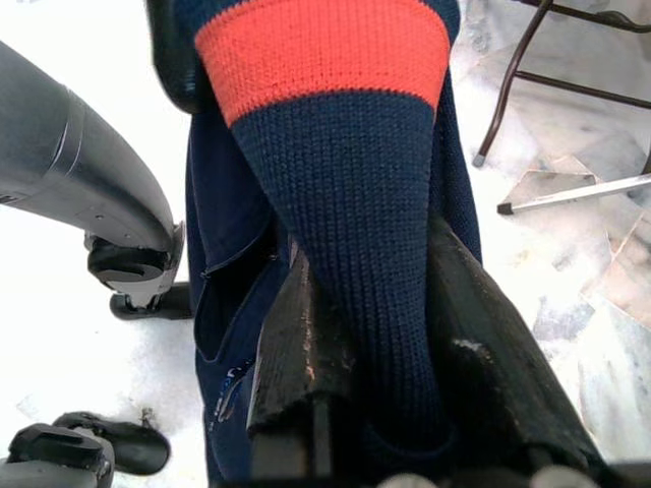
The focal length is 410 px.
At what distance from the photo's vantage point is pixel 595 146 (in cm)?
104.6

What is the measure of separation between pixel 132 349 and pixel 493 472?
2.421 feet

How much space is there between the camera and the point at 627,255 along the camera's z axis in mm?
974

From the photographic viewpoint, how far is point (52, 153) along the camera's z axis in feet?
0.837

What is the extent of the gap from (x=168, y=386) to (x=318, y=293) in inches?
28.42

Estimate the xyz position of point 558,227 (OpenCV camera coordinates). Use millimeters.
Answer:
(557, -28, 964)

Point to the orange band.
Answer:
[319, 47]

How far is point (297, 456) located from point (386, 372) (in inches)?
0.82

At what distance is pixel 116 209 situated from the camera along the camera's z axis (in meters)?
0.334

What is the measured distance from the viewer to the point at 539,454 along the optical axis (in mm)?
62

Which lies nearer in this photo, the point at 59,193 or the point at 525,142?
the point at 59,193

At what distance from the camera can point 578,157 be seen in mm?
1025

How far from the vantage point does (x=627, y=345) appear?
35.38 inches

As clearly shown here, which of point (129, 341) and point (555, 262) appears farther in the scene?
point (555, 262)

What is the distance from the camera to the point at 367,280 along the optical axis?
0.057 meters

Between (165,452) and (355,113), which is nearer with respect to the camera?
(355,113)

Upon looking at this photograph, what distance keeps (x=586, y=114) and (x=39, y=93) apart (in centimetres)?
122.0

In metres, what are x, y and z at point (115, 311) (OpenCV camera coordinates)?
(-0.350, 0.122, 0.690)
